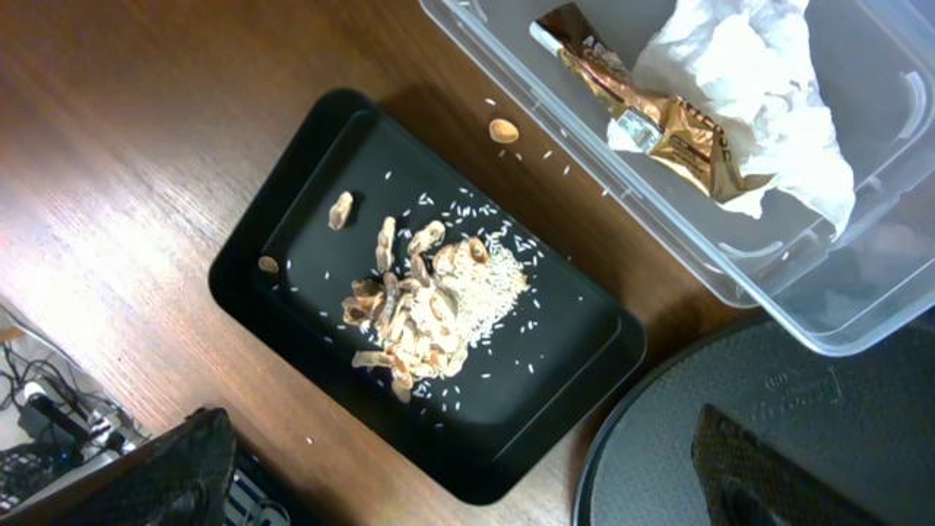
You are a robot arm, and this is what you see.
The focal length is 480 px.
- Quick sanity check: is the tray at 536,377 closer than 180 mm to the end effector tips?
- no
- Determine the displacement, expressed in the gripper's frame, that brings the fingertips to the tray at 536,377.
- 52 mm to the right, 165 mm down and 217 mm forward
